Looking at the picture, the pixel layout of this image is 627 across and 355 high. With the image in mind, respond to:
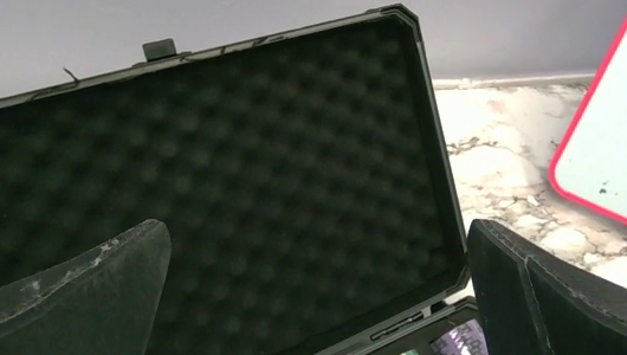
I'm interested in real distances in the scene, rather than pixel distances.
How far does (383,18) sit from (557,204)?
27.8 centimetres

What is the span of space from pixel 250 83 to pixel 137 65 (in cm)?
6.8

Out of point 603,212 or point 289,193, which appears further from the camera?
point 603,212

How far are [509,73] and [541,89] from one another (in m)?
0.04

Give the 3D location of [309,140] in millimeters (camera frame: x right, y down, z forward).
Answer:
(-2, -25, 347)

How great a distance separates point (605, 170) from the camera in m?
0.45

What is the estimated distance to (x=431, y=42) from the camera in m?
0.52

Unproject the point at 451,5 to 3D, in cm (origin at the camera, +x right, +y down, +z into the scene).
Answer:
(13.3, -16.5, 48.0)

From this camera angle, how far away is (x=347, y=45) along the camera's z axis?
0.34 meters

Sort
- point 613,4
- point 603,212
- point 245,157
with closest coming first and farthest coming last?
point 245,157 → point 603,212 → point 613,4

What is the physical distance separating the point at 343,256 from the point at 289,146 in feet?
0.29

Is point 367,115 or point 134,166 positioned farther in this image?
point 367,115

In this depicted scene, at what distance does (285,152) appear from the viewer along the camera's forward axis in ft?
1.12

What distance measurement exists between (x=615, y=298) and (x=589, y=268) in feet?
1.39

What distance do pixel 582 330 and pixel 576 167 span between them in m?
0.43

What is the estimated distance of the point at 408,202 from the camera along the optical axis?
0.38 meters

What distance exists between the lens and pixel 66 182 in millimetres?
299

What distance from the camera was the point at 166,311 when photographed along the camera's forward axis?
32.6cm

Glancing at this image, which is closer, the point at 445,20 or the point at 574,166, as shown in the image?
the point at 574,166

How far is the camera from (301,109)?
1.119 ft

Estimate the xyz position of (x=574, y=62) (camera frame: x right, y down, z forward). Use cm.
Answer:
(30.6, -13.5, 57.7)

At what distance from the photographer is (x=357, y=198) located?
1.192 ft

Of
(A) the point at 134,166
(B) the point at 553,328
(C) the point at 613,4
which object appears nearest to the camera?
(B) the point at 553,328
